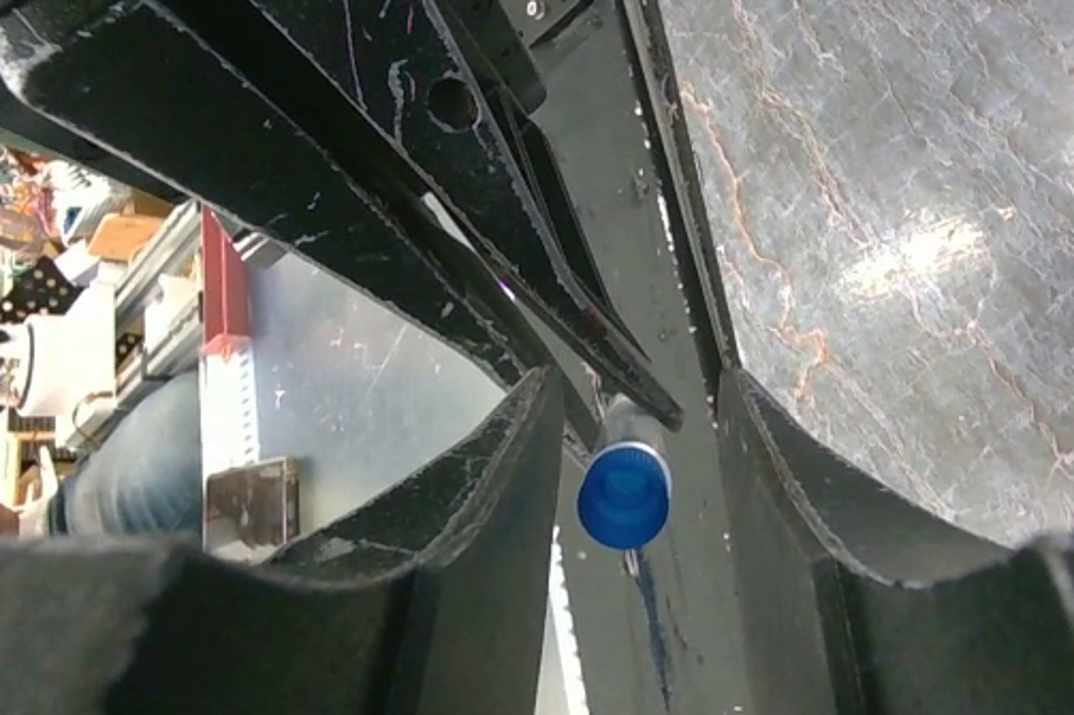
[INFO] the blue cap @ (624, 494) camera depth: 0.118 m
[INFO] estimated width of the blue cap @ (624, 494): 0.013 m
